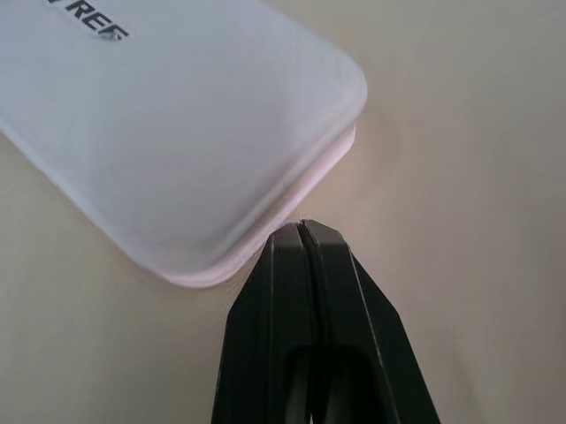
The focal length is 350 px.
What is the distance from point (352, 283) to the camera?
6.4cm

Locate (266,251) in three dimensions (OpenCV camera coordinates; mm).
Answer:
(-2, 8, 74)

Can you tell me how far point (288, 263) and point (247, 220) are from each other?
0.024 metres

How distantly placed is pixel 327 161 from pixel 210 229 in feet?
0.145

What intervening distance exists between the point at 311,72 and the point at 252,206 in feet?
0.162

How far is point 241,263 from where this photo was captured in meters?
0.097

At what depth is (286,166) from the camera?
0.313ft

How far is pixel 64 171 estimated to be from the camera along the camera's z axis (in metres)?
0.098

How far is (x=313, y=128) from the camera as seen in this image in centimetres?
10.0

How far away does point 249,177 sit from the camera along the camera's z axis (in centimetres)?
9.3

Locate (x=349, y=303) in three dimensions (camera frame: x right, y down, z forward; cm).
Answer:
(1.2, 1.6, 6.0)

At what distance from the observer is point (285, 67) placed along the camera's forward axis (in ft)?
0.360

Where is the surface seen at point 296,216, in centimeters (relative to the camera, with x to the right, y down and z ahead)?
(0.6, 0.2, 11.4)

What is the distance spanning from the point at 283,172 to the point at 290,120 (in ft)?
0.057

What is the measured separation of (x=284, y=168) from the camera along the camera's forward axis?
3.74 inches

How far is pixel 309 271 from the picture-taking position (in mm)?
69

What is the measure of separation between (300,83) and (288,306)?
7.3 cm

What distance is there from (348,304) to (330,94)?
0.069m
